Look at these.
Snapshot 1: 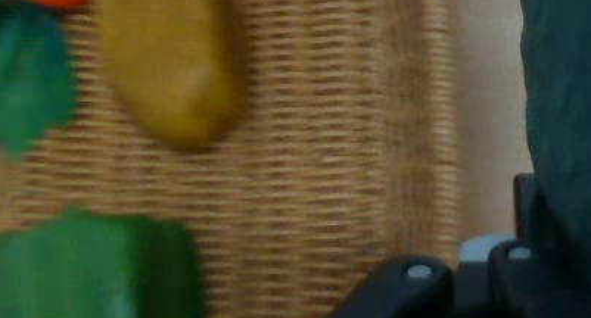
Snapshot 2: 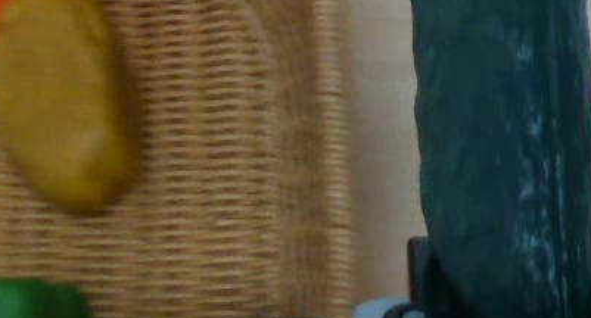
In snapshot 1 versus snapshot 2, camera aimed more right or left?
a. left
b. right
a
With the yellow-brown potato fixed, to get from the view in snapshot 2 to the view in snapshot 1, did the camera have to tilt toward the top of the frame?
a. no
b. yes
a
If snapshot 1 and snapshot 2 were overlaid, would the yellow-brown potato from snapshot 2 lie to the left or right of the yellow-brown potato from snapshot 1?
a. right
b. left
b
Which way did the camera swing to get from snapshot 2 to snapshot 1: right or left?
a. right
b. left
b
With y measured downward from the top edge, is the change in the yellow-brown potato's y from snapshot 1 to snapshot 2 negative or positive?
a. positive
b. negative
a
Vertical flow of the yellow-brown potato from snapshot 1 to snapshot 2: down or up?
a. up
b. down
b
